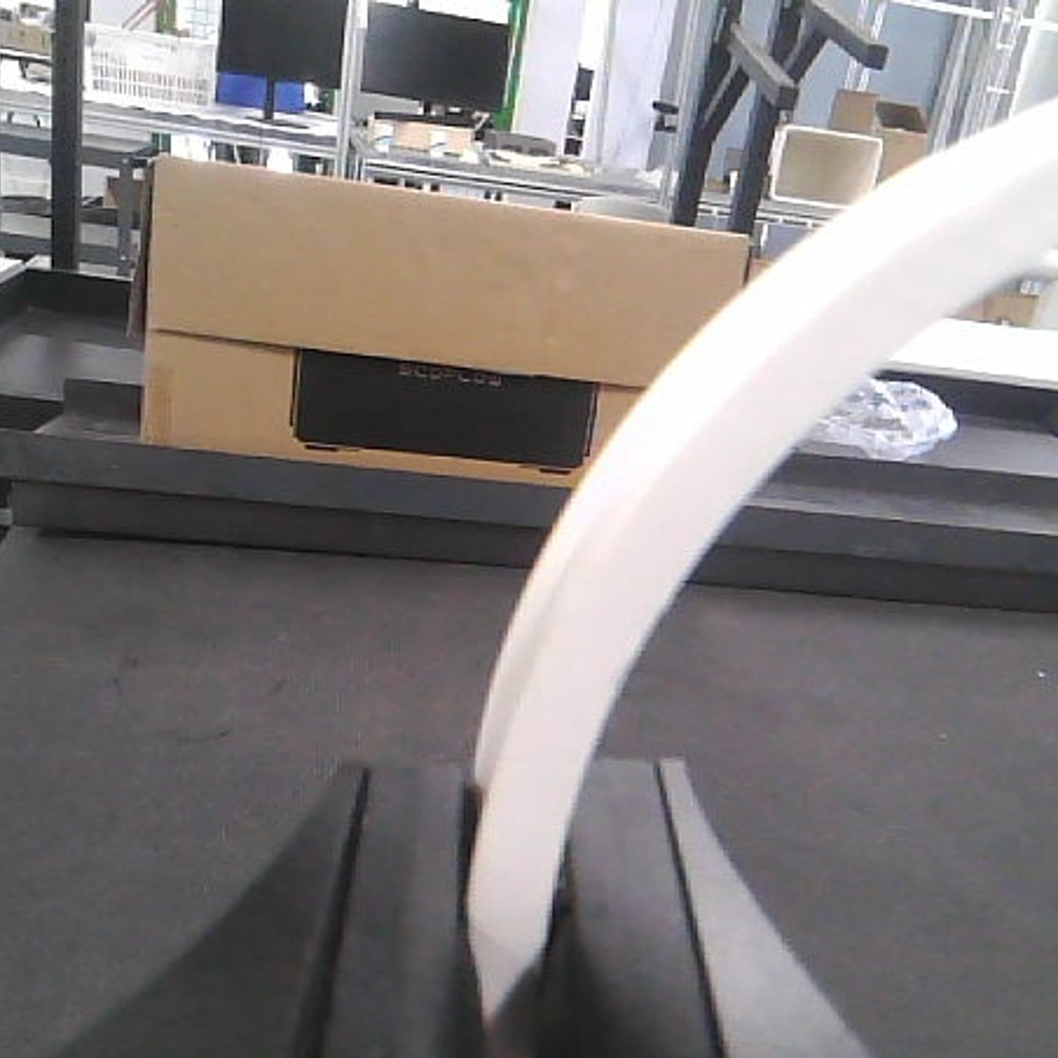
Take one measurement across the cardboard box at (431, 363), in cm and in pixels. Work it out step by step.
Real size: about 20.6 cm
Edge pixels: (419, 468), (452, 201)
Size in the image = sqrt((452 - 419)^2 + (468 - 201)^2) = 269 px
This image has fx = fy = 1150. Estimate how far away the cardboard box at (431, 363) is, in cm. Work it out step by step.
Distance = focal length * real size / size in the image = 1150 * 20.6 / 269 = 88.1 cm
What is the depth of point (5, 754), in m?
0.64
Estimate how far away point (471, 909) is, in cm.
8.6
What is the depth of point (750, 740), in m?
0.76
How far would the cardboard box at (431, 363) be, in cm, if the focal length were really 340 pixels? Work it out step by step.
Distance = focal length * real size / size in the image = 340 * 20.6 / 269 = 26.0 cm
